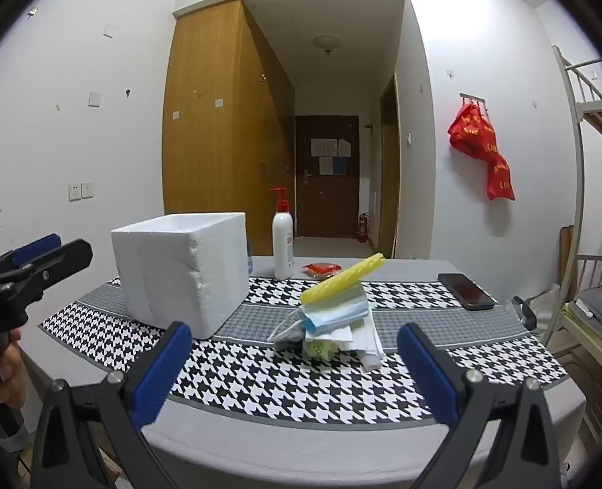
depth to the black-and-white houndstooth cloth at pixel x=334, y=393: 0.23 m.
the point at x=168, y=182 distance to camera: 1.61 m.
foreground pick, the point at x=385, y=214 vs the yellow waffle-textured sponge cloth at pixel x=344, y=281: The yellow waffle-textured sponge cloth at pixel x=344, y=281.
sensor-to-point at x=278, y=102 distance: 2.62 m.
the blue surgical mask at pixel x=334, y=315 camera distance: 0.28 m.
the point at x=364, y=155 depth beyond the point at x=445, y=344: 3.45 m.
